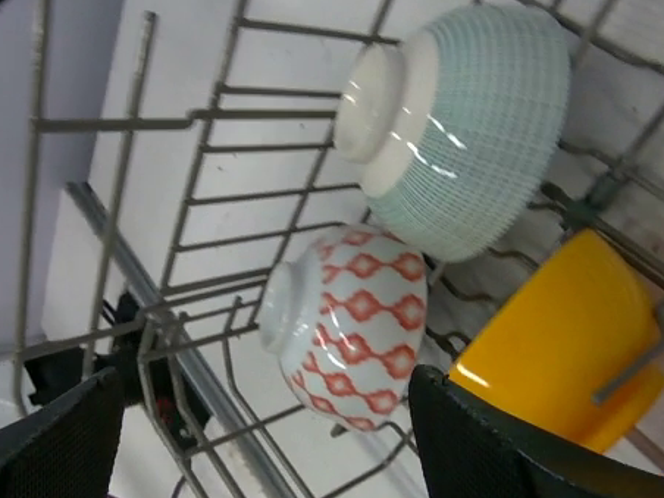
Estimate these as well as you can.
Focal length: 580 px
**Question:** Would a gripper entering from the left border of the photo reach the patterned bowl @ (453, 113) sooner than one entering from the right border?
**Answer:** no

**Question:** Which half of the photo could be discarded by mistake without losing the yellow bowl @ (579, 322), left or right?
**Answer:** left

